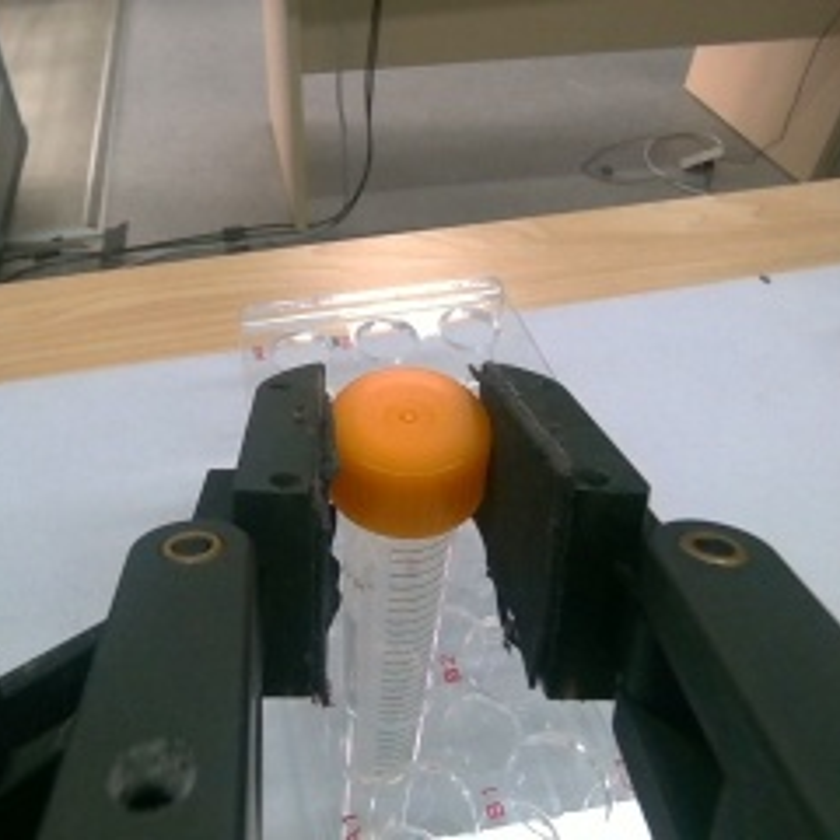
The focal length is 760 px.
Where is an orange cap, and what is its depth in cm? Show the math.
Pixel: (411, 418)
Opposite edges: (341, 453), (488, 453)
Span in pixels = 488 - 341 = 147 px
True span ≈ 1.9 cm
Depth = focal length * true span / span in pixels = 760 * 1.9 / 147 = 9.8 cm
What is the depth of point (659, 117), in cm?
191.6
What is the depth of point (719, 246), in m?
0.392
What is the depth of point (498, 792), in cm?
18.1
